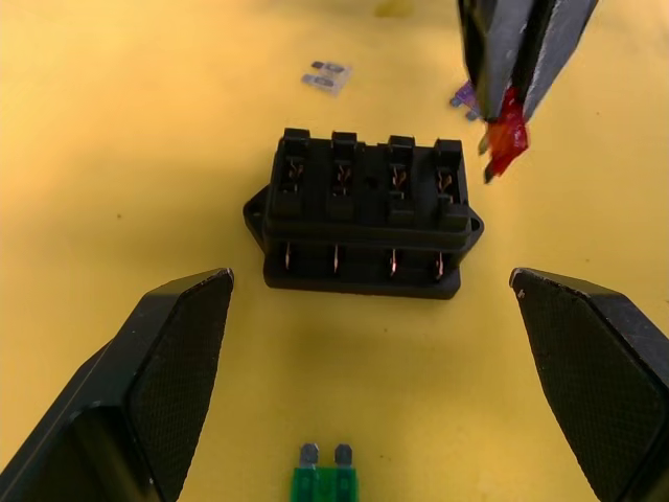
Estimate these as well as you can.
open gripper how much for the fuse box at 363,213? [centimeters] 5.0 centimeters
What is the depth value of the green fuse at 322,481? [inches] 4.1 inches
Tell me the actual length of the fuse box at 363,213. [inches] 3.3 inches
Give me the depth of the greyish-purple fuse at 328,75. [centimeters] 18.5 centimeters
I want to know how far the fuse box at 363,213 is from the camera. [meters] 0.124 meters
